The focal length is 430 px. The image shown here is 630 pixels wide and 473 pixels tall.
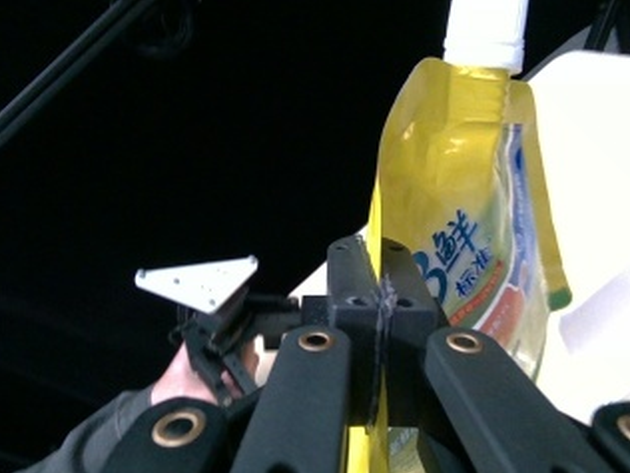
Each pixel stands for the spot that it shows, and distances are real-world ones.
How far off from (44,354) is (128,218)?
0.463 meters

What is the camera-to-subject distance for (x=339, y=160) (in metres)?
1.126

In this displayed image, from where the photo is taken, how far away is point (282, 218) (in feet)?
3.767

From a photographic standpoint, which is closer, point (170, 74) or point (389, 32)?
point (170, 74)

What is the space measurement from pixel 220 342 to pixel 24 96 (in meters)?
0.743

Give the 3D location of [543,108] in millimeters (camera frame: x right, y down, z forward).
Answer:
(268, -150, 502)

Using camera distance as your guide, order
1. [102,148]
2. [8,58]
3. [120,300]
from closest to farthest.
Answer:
[8,58] → [102,148] → [120,300]

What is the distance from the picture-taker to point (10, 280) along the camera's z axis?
102.3 cm

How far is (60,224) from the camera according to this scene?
0.988 meters

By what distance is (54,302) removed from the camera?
42.67 inches

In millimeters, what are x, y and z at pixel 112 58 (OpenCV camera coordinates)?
(-399, -351, 858)

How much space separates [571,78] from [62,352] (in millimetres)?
1276

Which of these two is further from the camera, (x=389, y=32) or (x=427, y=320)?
(x=389, y=32)

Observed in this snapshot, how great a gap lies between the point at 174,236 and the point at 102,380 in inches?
19.69

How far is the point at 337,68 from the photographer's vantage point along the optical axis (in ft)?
3.342

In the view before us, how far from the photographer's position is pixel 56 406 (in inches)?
48.60

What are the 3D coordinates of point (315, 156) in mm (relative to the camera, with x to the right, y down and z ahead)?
(3, -202, 1098)

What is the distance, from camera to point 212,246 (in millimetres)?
1127

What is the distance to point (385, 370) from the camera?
0.081 metres

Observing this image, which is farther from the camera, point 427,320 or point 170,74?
point 170,74

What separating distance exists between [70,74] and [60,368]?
0.790 m

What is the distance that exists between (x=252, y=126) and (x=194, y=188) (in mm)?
202

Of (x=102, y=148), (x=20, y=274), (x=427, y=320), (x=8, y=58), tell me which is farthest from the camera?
(x=20, y=274)
